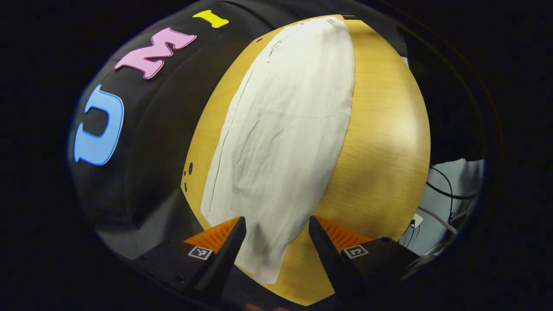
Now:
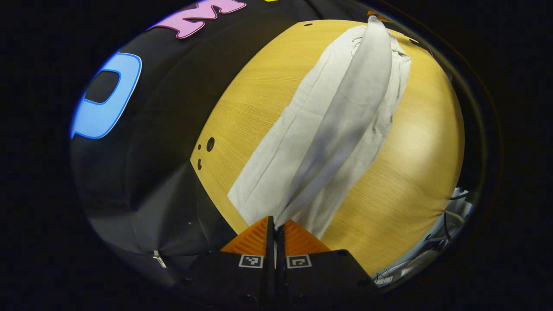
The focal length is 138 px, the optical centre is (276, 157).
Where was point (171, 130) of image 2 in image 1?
[164, 158]
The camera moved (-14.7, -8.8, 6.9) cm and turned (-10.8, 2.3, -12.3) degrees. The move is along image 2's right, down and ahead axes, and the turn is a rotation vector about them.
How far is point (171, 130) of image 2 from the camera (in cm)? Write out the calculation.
In image 1: (164, 158)
Lens distortion: too large to triangulate
Estimated depth ~ 38.0 cm
